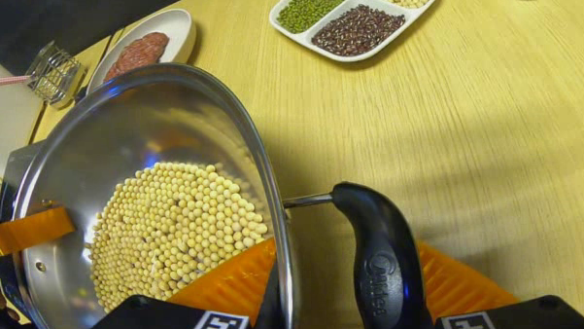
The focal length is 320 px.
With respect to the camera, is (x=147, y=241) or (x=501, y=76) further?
(x=147, y=241)

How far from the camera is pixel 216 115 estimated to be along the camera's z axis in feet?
0.596

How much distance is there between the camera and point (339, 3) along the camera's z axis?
28.2 cm

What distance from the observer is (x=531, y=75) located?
0.594ft

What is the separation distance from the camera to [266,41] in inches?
12.85

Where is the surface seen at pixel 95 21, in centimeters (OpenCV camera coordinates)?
(-46.8, -32.6, 53.8)

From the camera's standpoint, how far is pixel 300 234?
8.46 inches

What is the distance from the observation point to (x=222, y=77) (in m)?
0.332

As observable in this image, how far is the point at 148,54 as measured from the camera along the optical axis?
389mm

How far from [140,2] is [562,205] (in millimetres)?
723

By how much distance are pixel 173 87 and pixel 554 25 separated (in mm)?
327

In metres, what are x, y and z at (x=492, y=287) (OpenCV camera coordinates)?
(0.064, 0.052, 0.084)

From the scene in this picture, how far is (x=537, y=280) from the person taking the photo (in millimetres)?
133

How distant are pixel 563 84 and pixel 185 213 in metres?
0.310

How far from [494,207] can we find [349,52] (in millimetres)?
183

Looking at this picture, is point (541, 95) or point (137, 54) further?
point (137, 54)

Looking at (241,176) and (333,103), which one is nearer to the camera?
(241,176)

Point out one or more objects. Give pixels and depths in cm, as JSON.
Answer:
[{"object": "steel pot", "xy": [147, 127], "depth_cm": 22.8}, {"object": "white plate", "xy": [178, 25], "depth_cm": 40.9}]
